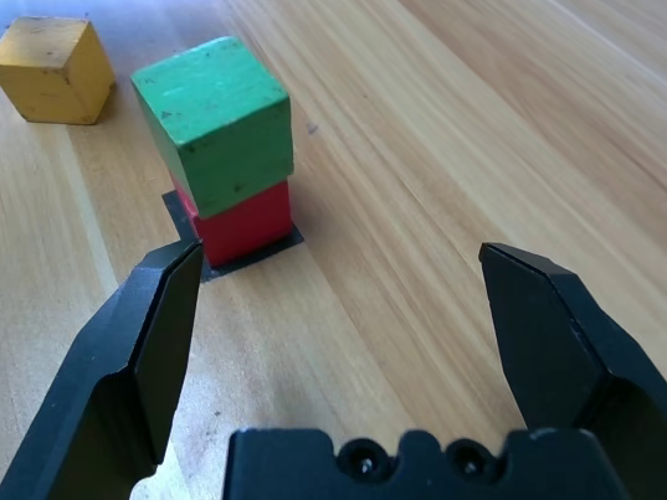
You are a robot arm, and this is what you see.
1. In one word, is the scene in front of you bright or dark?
Bright
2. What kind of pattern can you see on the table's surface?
Striped wood grain
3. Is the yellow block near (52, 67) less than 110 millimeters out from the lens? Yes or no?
No
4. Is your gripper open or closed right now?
My gripper is open.
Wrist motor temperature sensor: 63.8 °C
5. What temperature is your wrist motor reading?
63.8 °C
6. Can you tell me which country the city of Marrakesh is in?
Marrakesh is in Morocco.
